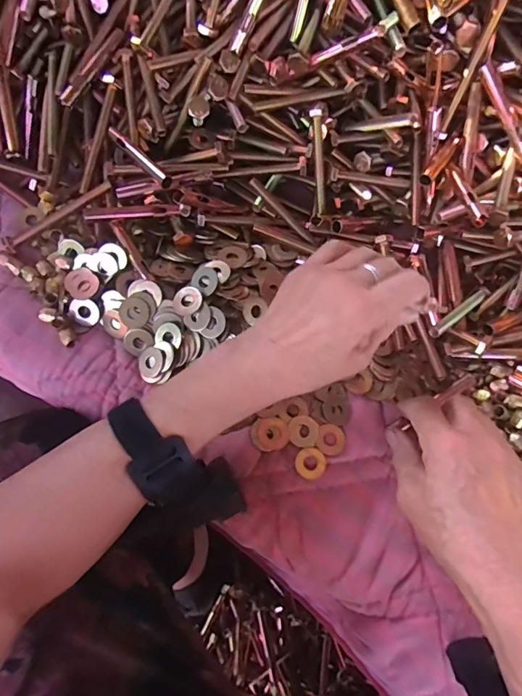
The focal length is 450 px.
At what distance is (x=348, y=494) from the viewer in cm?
34.0

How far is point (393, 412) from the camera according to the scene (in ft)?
1.209

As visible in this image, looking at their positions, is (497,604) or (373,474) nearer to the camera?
(497,604)

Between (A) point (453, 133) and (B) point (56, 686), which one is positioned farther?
(A) point (453, 133)

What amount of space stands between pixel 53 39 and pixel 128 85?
0.115 m

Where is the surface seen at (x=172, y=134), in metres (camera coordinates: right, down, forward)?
(-0.080, -0.194, 0.406)

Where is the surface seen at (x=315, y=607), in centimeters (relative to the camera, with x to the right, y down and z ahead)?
(4.8, 23.0, 39.4)

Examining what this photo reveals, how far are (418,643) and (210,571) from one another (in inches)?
15.34

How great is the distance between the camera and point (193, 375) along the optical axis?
28.3 centimetres

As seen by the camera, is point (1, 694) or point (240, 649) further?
point (240, 649)

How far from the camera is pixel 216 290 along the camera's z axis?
1.185 ft

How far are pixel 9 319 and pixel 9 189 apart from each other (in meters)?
0.135

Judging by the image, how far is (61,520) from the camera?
0.790 feet

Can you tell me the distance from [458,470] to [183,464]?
0.549 feet

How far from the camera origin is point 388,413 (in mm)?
369

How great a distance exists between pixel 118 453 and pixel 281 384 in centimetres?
10.5

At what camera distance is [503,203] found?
1.203 ft

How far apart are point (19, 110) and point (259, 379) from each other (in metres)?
0.338

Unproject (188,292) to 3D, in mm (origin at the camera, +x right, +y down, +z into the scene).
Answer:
(-59, -45, 363)

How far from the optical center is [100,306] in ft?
1.215

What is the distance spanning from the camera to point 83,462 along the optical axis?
10.00 inches

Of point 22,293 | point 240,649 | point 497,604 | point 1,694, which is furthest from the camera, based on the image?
point 240,649

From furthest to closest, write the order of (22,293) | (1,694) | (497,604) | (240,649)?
(240,649) → (22,293) → (1,694) → (497,604)
